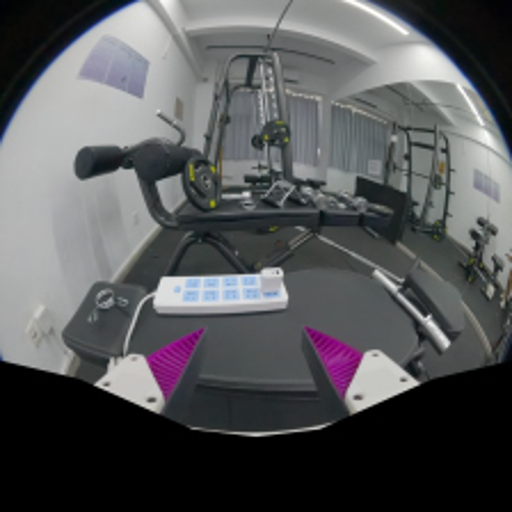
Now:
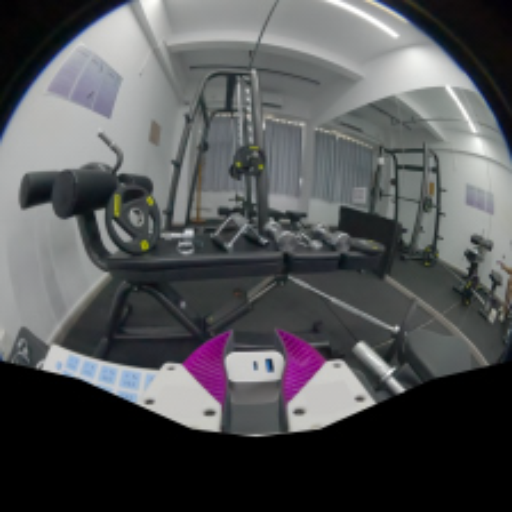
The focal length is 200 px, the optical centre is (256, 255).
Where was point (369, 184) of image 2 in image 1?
[383, 157]
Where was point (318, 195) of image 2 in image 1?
[335, 165]
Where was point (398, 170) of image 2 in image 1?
[411, 146]
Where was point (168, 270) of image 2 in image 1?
[236, 221]
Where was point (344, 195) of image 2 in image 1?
[359, 166]
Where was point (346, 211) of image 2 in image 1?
[362, 181]
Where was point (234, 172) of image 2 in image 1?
[256, 143]
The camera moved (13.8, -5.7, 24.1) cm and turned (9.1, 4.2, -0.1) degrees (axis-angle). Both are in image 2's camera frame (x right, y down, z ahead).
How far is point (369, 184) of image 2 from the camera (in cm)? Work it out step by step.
Same point in image 1: (383, 157)
Lens distortion: too large to triangulate
Estimated depth ≈ 465.2 cm
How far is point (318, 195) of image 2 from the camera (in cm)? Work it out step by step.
Same point in image 1: (335, 165)
Lens distortion: too large to triangulate
Estimated depth ≈ 456.7 cm
